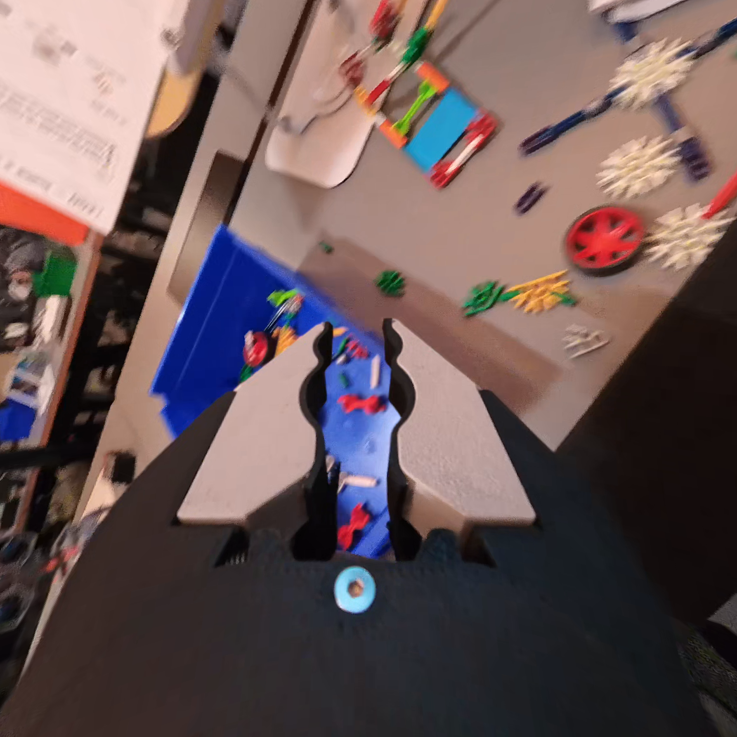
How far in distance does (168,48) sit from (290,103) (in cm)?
21.7

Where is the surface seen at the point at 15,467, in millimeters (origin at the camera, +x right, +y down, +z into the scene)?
(-790, 219, 725)

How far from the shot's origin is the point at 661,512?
0.19 meters

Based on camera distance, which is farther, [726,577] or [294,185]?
[294,185]

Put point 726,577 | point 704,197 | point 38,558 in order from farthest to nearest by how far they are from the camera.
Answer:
point 38,558 > point 704,197 > point 726,577

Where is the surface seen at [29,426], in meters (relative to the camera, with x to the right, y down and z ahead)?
(-1.808, 0.303, 1.723)

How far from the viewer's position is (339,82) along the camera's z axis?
0.36m

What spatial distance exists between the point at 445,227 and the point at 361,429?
0.20 meters

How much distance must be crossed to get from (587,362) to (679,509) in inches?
3.71

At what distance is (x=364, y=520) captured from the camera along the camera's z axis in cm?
30.7

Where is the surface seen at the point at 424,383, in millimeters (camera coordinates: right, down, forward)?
(16, 4, 97)

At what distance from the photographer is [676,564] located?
190 mm

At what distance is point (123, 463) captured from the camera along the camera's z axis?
1.947ft

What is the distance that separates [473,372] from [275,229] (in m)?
0.31

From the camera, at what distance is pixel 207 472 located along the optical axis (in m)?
0.07

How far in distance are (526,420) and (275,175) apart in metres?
0.42

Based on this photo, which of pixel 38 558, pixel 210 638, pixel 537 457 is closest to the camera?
pixel 210 638

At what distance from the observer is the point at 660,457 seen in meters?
0.20

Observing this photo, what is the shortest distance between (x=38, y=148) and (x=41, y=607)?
2.42 m

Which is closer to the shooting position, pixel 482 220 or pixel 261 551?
pixel 261 551

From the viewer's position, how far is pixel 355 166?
0.35m

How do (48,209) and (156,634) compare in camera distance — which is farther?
(48,209)

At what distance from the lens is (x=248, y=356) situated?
0.39 meters
